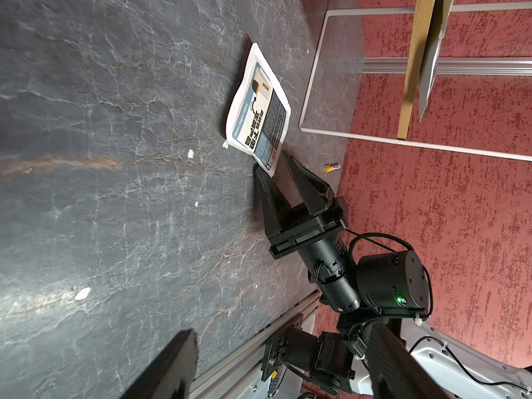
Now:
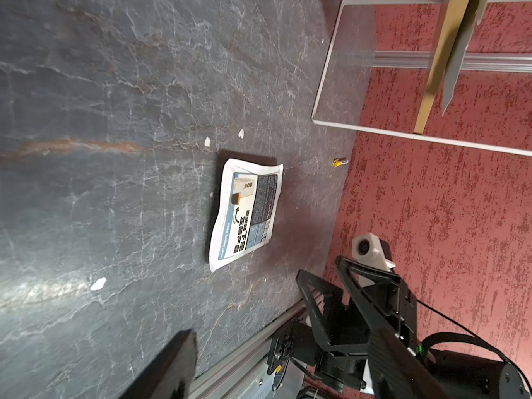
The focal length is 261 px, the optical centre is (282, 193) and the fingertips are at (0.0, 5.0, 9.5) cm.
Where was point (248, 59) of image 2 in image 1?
[230, 72]
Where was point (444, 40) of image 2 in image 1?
[414, 52]
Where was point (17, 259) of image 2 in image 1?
[1, 272]
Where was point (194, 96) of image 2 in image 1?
[175, 111]
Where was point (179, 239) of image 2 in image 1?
[164, 248]
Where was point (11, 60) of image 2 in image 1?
out of view
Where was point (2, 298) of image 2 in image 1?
out of view
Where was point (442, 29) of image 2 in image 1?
[412, 40]
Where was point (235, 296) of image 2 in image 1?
[224, 303]
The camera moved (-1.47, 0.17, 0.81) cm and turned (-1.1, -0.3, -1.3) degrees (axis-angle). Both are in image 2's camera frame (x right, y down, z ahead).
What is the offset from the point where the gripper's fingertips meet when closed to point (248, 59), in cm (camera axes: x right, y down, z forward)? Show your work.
In image 1: (230, 72)
Lens distortion: small
With the camera's turn undone = (230, 72) rotated by (1.1, 0.3, 1.3) degrees = (234, 65)
Disparity in x = 234 - 248 = -14 px
Pixels from centre = 234 - 282 = -48 px
Depth = (focal length × move right - pixels from centre × move ahead) / disparity = (261 × (-1.47) - (-48) × 0.81) / (-14) = (-383.67 - (-38.88)) / (-14) = -344.79 / (-14) = 24.6 cm
Right of the camera ≈ -3.2 cm
Down from the camera ≈ -11.8 cm
From the fingertips = (right, down, depth) - fingertips = (-3.2, -11.8, 24.6) - (0.0, 5.0, 9.5) = (-3.2, -16.8, 15.1) cm
Between the fingers? no
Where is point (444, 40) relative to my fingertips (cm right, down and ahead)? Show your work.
In image 1: (414, 52)
Lens distortion: small
With the camera's turn undone = (414, 52) rotated by (1.1, 0.3, 1.3) degrees = (420, 48)
Disparity in x = 420 - 444 = -24 px
Pixels from centre = 420 - 282 = 138 px
Depth = (focal length × move right - pixels from centre × move ahead) / disparity = (261 × (-1.47) - 138 × 0.81) / (-24) = (-383.67 - 111.78) / (-24) = -495.45 / (-24) = 20.6 cm
Right of the camera ≈ 12.8 cm
Down from the camera ≈ -11.2 cm
From the fingertips = (right, down, depth) - fingertips = (12.8, -11.2, 20.6) - (0.0, 5.0, 9.5) = (12.8, -16.2, 11.1) cm
Between the fingers? no
